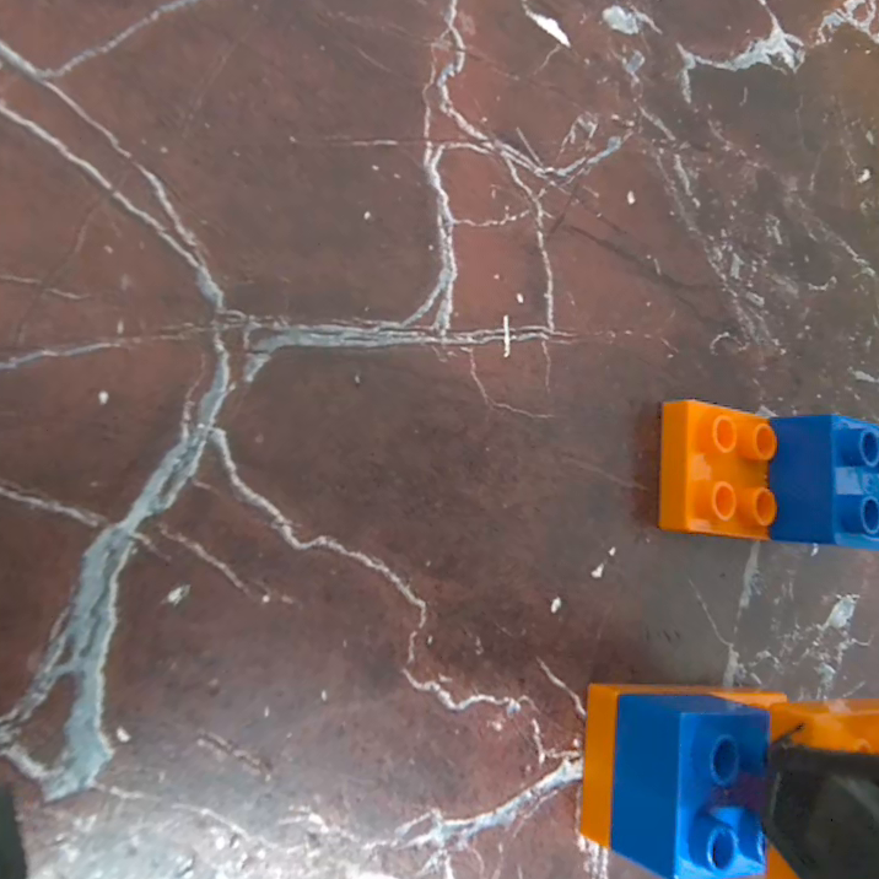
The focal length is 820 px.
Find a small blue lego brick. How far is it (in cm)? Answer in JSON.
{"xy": [837, 469], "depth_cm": 21.2}
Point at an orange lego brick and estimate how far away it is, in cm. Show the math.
Location: (715, 443)
Edges: (716, 533), (721, 408)
Size in the image = √((721 − 716)² + (533 − 408)²) = 125 px
Physical size ≈ 3.0 cm
Distance = focal length × physical size ÷ size in the image = 820 × 3.0 ÷ 125 = 19.7 cm
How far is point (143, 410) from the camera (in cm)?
15.1
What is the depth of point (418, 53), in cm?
19.2
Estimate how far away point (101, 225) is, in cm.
15.1
